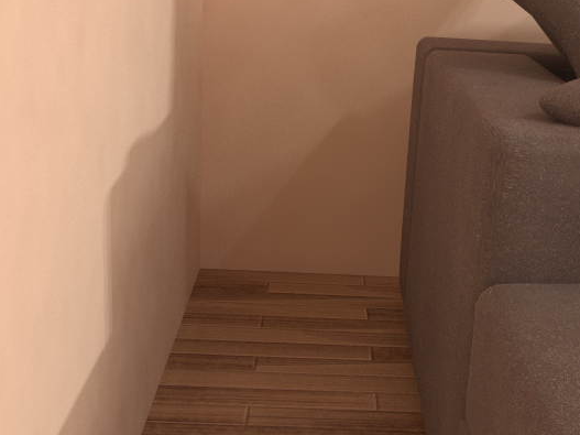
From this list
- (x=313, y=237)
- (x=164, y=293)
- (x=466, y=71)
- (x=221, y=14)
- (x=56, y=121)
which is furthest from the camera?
(x=313, y=237)

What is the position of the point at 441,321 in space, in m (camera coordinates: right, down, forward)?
(0.28, 0.19, 1.77)

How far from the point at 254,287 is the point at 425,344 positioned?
0.93 meters

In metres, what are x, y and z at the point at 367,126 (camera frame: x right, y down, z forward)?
(0.23, -0.27, 2.85)

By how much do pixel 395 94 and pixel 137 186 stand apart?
1.16 meters

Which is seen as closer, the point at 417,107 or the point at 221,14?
the point at 417,107

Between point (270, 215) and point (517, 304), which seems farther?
point (270, 215)

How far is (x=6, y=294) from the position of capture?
110 centimetres

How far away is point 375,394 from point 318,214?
2.70 ft

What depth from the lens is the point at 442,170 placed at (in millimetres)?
1857

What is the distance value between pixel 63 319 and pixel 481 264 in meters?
0.60

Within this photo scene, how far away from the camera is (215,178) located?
2.91 metres

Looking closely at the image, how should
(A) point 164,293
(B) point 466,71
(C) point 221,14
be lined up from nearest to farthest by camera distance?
(B) point 466,71 → (A) point 164,293 → (C) point 221,14

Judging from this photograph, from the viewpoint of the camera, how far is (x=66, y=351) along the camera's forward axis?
1.38 meters

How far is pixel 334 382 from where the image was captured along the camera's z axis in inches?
90.0

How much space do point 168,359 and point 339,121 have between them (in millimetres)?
889

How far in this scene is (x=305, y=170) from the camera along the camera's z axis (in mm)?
2891

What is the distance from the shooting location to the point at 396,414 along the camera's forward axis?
2144mm

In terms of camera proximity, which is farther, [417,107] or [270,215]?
[270,215]

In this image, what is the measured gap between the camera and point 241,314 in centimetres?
266

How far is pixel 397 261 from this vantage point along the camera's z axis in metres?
2.96

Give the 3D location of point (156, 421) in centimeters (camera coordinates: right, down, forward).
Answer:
(-28, 43, 209)

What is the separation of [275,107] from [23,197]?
174cm
